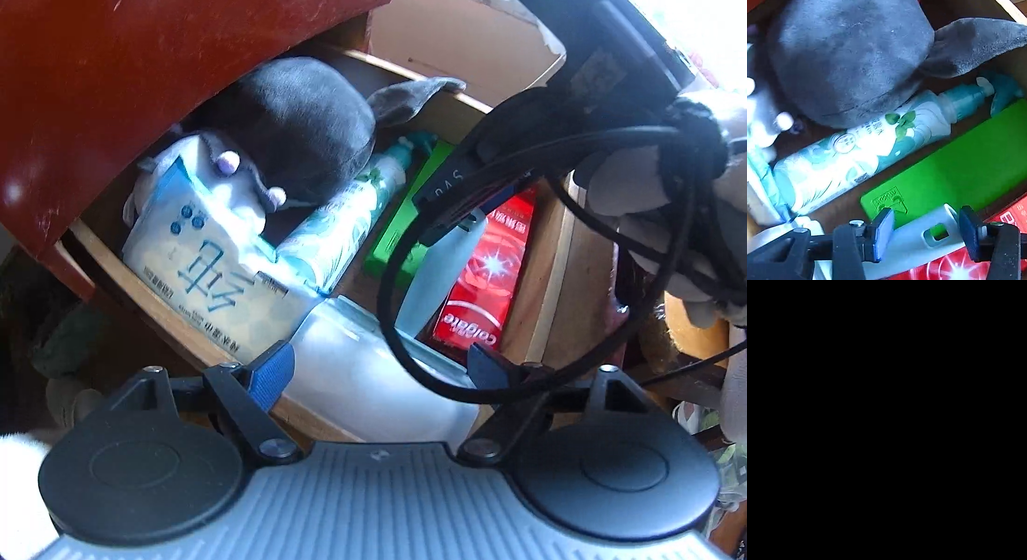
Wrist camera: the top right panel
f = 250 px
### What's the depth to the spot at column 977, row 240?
0.089 m

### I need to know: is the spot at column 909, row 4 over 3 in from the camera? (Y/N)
Y

